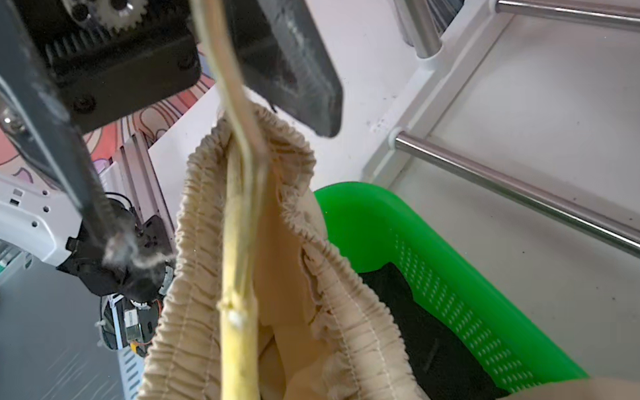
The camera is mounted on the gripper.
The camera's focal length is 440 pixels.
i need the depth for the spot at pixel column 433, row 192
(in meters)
0.448 m
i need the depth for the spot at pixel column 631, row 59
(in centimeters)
43.0 cm
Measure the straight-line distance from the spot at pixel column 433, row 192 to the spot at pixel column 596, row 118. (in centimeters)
13.5 cm
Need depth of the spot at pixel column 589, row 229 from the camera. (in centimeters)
37.3 cm
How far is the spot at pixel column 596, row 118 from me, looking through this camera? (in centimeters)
41.9 cm
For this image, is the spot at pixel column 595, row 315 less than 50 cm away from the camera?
yep
